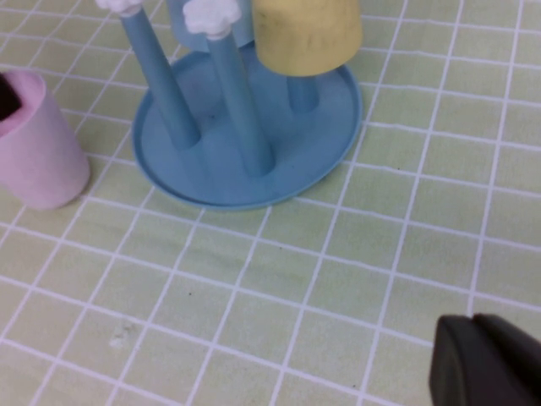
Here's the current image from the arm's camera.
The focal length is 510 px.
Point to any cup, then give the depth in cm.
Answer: (38, 156), 39 cm
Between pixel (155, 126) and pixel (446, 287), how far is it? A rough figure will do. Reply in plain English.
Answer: The 3D distance between pixel (446, 287) and pixel (155, 126) comes to 28 cm.
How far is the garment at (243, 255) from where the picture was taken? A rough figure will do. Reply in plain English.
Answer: I can't tell, because I don't see any garment.
